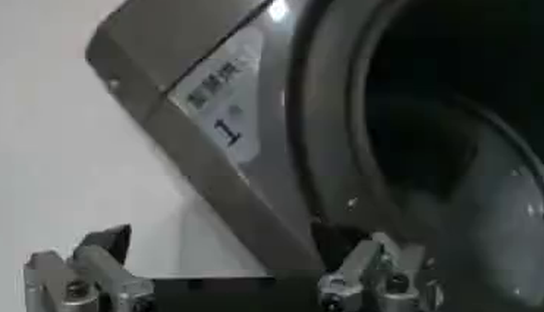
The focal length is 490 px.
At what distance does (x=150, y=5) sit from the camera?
575 mm

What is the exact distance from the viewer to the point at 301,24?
0.57 meters

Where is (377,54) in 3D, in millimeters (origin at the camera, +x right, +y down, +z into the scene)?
(128, -126, 614)

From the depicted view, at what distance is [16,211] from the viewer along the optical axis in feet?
4.19

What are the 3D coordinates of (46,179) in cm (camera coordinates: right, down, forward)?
(-64.2, 6.8, 130.8)

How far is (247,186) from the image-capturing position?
20.68 inches

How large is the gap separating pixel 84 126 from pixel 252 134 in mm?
980

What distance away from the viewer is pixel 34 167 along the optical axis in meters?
1.32

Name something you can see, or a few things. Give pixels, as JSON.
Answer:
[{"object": "open drum", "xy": [465, 170]}]

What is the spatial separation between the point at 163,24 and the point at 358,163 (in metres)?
0.28

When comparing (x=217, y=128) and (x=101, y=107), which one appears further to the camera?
(x=101, y=107)

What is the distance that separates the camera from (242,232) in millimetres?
544

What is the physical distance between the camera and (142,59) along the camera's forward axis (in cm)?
55.8

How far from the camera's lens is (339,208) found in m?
0.55

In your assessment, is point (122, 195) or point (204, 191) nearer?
point (204, 191)

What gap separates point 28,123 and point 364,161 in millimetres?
1154

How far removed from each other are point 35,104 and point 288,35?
1.10 metres
